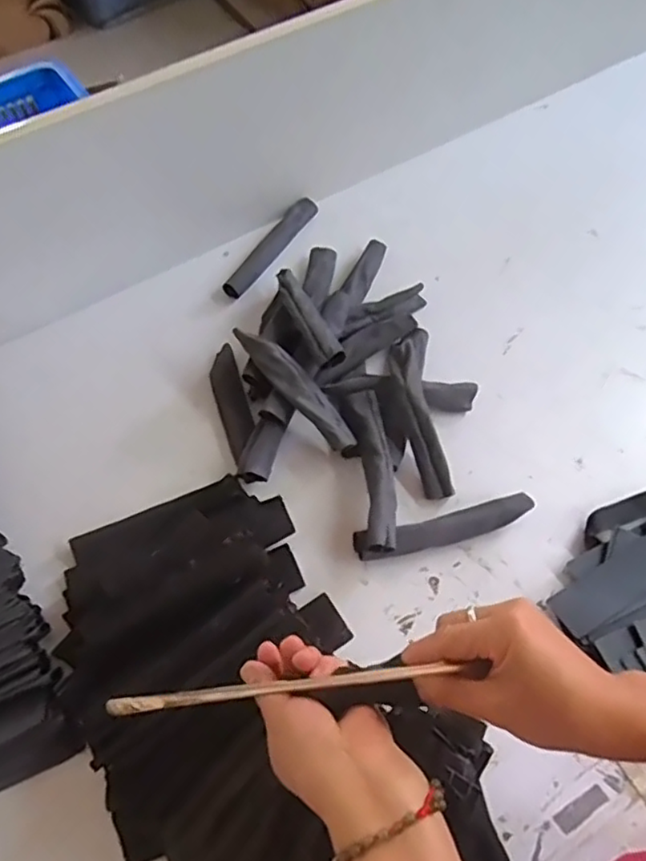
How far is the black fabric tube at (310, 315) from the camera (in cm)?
75.1
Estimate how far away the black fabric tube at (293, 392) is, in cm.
71.2
